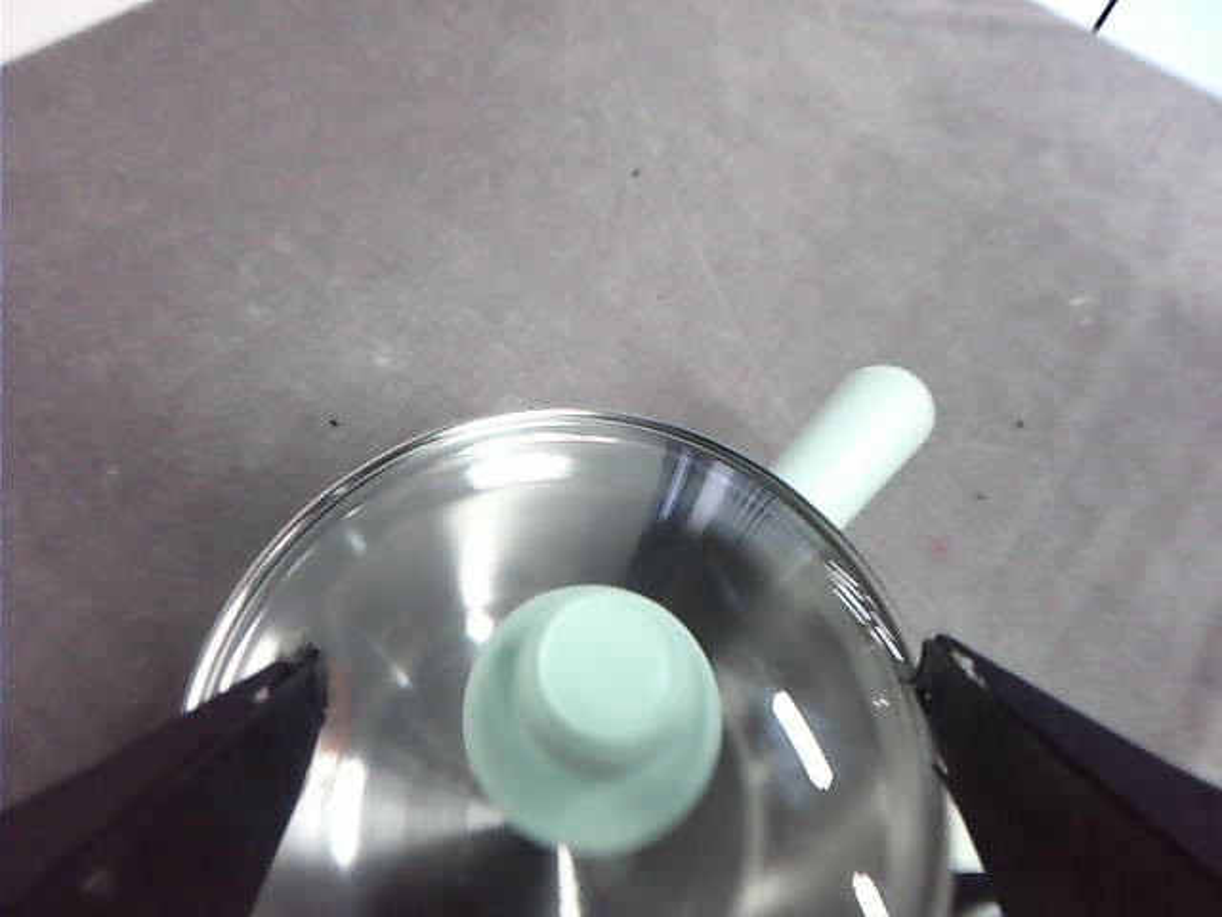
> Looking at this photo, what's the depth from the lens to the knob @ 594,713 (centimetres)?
Roughly 14.7cm from the viewpoint.
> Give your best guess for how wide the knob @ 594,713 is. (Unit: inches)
That'd be about 1.8in.
